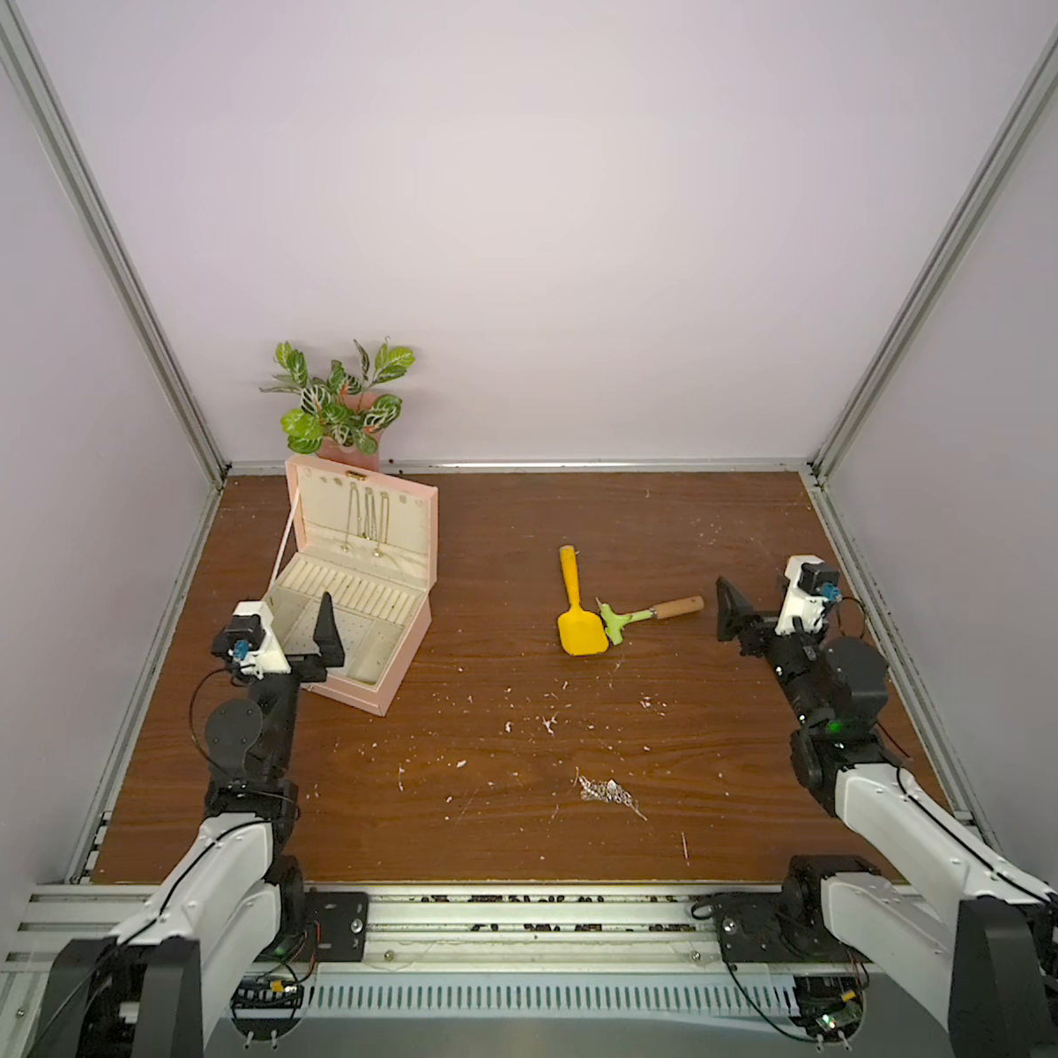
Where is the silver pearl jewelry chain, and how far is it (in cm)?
(609, 789), 85.2 cm
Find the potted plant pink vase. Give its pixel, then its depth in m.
(339, 416), 0.906 m
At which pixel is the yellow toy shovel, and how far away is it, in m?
(581, 630), 0.998 m
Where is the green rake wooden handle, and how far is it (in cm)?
(614, 622), 101.5 cm
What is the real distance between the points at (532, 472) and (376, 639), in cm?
48.3
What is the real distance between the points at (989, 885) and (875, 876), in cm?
21.9
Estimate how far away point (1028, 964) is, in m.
0.41
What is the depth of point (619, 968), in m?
0.73
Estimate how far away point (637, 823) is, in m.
0.83
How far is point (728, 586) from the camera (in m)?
0.79
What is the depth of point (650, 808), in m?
0.84
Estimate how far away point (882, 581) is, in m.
1.11
